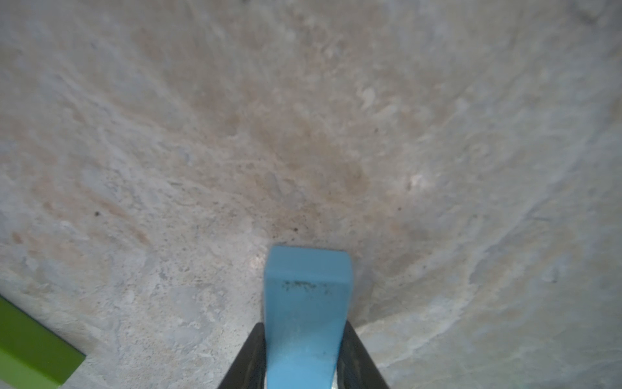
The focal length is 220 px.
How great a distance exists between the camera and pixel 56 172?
3.05 inches

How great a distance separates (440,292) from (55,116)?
0.486ft

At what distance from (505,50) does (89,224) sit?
5.70 inches

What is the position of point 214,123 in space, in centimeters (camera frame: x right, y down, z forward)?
(-2.6, -2.3, 6.6)

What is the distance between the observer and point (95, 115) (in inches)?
2.68

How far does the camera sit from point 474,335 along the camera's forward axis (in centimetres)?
9.7

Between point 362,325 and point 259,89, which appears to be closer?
point 259,89

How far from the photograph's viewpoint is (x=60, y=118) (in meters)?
0.07

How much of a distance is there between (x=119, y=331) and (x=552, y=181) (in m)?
0.19

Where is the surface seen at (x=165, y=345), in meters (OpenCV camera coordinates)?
(-0.072, 0.069, 0.116)

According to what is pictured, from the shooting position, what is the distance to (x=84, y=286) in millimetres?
102

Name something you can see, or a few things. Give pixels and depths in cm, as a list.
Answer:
- light blue block [306, 286]: 7.2 cm

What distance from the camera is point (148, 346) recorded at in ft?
0.39

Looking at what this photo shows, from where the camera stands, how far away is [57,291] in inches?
4.13

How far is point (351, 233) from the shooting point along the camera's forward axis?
0.260 ft

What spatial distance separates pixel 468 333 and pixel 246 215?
0.357 ft

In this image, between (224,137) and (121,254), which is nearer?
(224,137)
